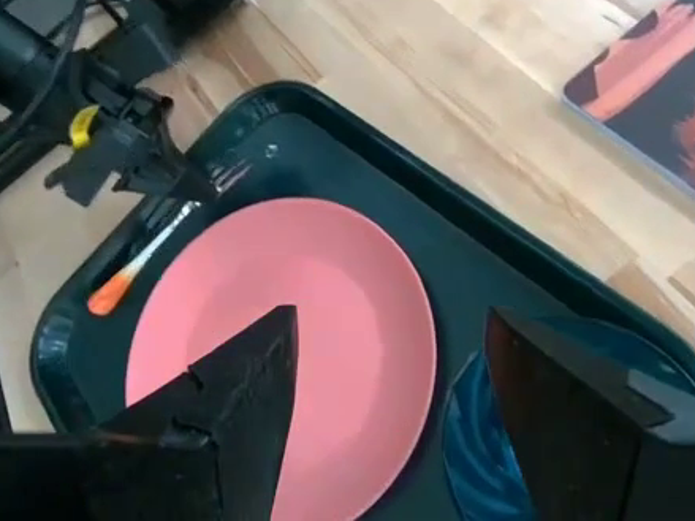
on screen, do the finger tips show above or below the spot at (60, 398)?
Above.

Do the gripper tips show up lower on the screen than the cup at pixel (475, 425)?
No.

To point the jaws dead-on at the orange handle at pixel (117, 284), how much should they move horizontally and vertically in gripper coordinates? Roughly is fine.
22 cm to the left, 14 cm down.

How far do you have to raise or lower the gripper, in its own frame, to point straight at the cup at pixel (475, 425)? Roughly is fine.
17 cm down.

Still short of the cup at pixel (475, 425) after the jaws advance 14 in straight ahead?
No.

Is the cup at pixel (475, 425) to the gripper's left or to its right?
Right.

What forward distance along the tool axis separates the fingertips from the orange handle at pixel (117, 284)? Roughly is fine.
32 cm.

